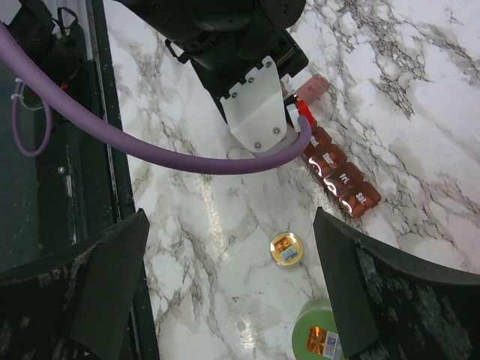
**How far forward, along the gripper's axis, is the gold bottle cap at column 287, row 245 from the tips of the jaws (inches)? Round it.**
3 in

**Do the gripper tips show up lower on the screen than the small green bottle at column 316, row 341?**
No

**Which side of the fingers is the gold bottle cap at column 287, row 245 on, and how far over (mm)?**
Right by 58 mm

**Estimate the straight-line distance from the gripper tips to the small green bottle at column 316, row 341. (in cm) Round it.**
14 cm

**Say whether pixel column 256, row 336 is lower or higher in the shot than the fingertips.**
Lower

